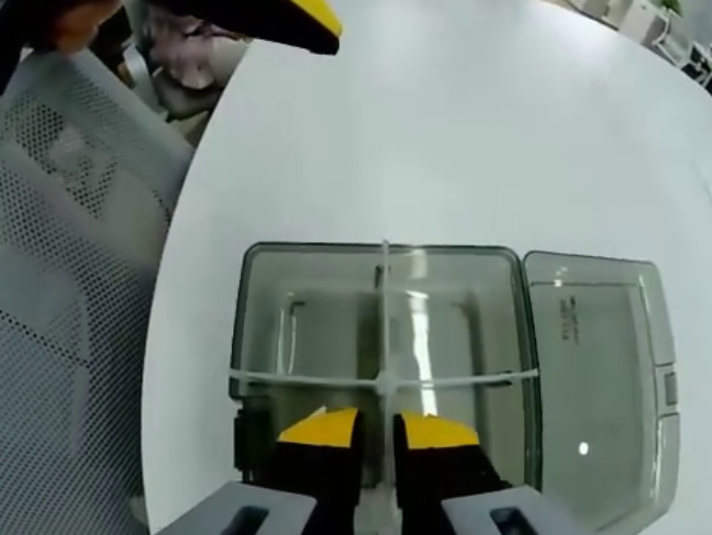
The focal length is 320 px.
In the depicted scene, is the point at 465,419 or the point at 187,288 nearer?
the point at 465,419

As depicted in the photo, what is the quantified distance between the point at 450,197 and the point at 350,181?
0.06 meters

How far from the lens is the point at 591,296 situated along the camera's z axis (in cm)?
13.5

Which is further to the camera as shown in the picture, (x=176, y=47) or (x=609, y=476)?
(x=176, y=47)

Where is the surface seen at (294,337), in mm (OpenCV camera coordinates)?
(-32, 35, 159)

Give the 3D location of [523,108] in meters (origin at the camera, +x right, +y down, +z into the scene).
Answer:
(0.147, -0.144, 0.233)

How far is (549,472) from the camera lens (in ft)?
0.33

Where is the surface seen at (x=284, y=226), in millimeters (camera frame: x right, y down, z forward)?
(-43, -24, 186)

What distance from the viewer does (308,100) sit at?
23.4 cm

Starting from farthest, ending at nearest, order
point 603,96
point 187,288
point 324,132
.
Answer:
1. point 603,96
2. point 324,132
3. point 187,288

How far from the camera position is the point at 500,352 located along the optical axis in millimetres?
136

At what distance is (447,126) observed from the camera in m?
0.22

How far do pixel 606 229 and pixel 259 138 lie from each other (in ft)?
0.88

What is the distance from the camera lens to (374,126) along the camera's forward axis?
0.718 ft

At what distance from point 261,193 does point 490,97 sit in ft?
0.69

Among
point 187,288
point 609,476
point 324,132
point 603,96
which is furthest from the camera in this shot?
point 603,96

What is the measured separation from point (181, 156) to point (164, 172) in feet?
0.06

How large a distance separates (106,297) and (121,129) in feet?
0.37

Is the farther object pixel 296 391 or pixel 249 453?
pixel 296 391

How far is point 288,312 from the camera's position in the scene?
164mm

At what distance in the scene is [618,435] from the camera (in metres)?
0.11

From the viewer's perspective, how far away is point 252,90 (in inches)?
9.62

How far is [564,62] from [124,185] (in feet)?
1.58
